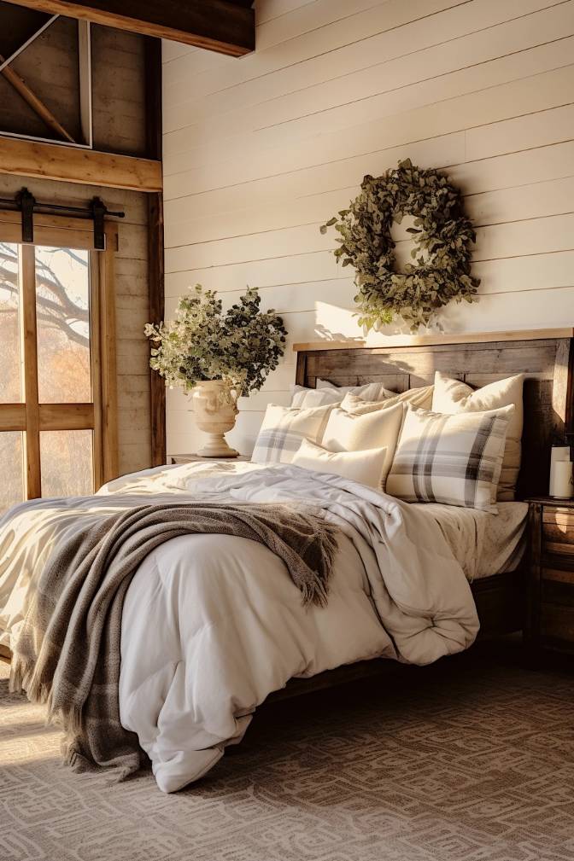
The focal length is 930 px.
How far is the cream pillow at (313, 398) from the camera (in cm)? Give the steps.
Edges: (291, 399), (342, 397)
True size ≈ 27.4 cm
Size in pixels = √((342 − 291)² + (399 − 397)²) = 51 px
Depth = focal length × true size / size in pixels = 930 × 27.4 / 51 = 499.6 cm
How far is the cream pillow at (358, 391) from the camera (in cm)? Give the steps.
Edges: (315, 388), (394, 392)
True size ≈ 40.0 cm
Size in pixels = √((394 − 315)² + (392 − 388)²) = 79 px
Depth = focal length × true size / size in pixels = 930 × 40.0 / 79 = 470.9 cm
